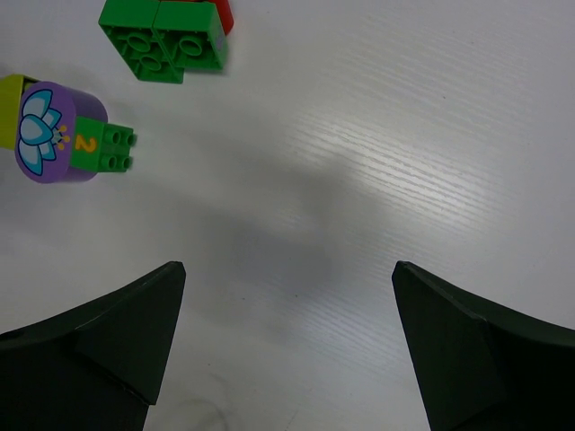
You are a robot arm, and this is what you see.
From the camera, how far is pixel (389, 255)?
Roughly 0.233 m.

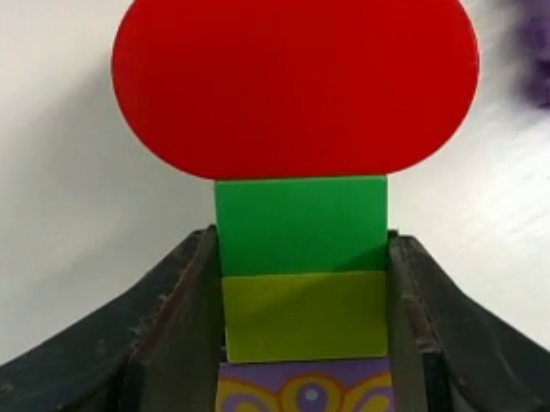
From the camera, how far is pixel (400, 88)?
Roughly 0.127 m.

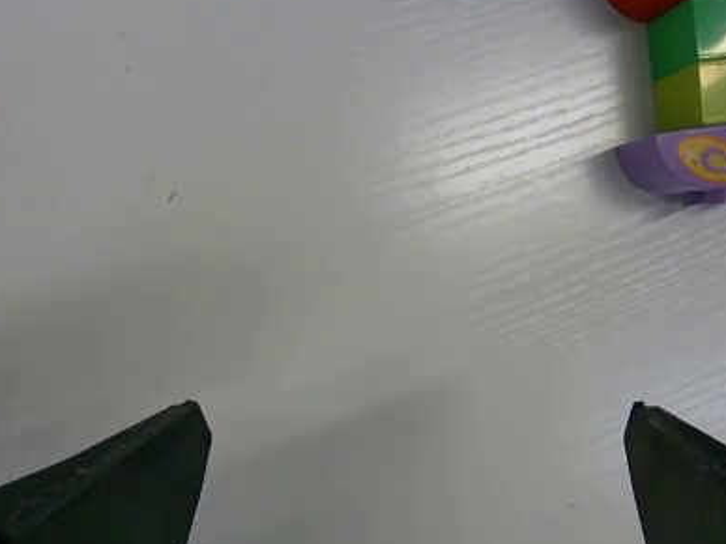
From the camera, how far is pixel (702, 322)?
Roughly 0.248 m.

